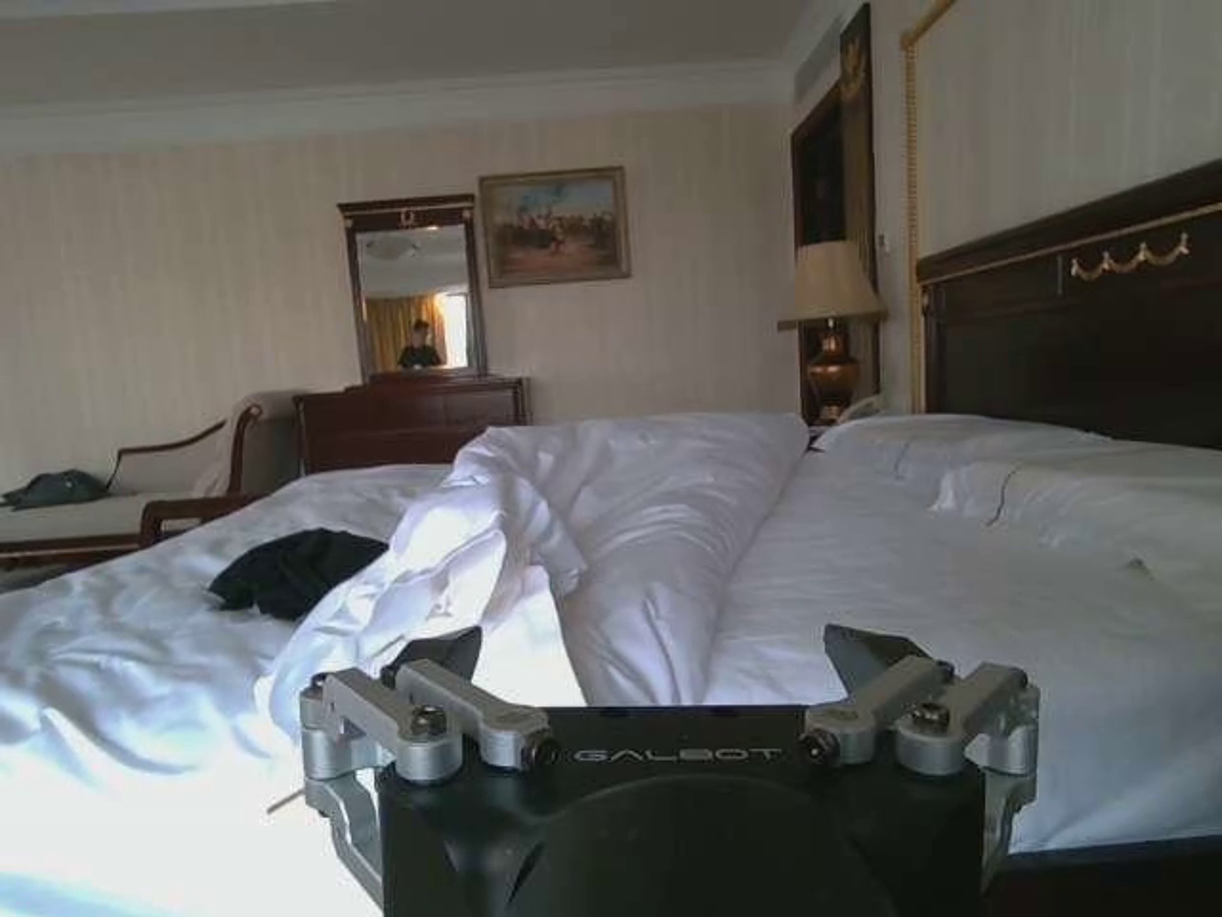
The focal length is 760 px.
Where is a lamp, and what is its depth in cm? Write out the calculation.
Position in the image: (833, 291)
Endpoints: (821, 244), (856, 385)
Apparent size = sqrt((856 - 821)^2 + (385 - 244)^2) = 145 px
Physical size ≈ 57.4 cm
Distance from the camera = focal length * physical size / apparent size = 760 * 57.4 / 145 = 300.9 cm
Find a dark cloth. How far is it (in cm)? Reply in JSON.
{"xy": [281, 577], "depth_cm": 100.4}
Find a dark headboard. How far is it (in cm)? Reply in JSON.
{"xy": [1037, 335], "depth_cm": 195.6}
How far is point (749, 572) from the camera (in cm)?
116.4
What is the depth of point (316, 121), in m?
4.101
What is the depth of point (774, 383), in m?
4.365
